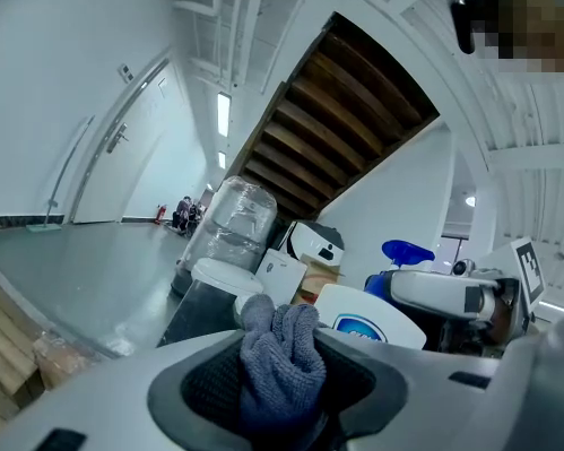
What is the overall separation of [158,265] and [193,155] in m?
3.035

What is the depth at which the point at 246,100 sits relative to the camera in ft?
7.622

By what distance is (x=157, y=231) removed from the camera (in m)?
2.721

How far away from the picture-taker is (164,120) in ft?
6.308

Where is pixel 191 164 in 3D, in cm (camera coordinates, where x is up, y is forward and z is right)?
(151.9, 377.4, -215.1)

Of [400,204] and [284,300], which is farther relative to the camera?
[400,204]

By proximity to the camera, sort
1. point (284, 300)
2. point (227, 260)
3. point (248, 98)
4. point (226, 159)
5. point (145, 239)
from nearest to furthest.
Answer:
point (284, 300), point (227, 260), point (145, 239), point (248, 98), point (226, 159)

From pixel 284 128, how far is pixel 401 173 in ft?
4.287

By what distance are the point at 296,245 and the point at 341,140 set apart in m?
1.244

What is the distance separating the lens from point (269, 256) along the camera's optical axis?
1260 mm

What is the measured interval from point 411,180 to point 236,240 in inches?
65.19

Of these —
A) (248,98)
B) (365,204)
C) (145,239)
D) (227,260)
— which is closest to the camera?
(227,260)

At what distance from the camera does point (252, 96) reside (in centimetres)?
213.4

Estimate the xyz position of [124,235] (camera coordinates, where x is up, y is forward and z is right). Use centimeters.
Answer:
(-6.7, 167.8, -196.5)

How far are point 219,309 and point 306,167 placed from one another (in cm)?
205.6

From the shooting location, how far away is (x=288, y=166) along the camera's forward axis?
205.3cm

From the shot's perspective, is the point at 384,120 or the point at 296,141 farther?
the point at 296,141

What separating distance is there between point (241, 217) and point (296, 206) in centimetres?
136.8

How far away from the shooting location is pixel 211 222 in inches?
50.53

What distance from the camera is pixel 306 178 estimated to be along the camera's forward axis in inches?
83.71

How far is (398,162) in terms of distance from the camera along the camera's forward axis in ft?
5.363

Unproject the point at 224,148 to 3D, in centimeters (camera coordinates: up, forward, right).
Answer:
(209.0, 432.3, -151.8)

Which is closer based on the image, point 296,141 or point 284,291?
point 284,291
